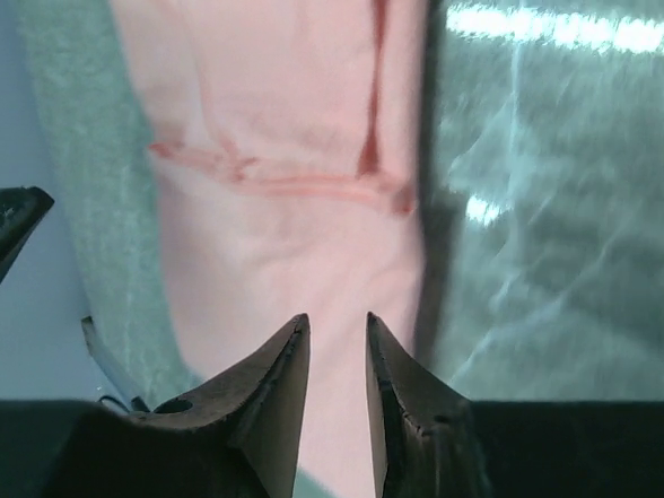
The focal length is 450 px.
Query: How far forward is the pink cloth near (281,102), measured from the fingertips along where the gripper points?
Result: About 4.3 inches.
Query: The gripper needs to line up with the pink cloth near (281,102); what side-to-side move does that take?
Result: Left by 1.1 inches.
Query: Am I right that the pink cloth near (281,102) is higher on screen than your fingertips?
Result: Yes.
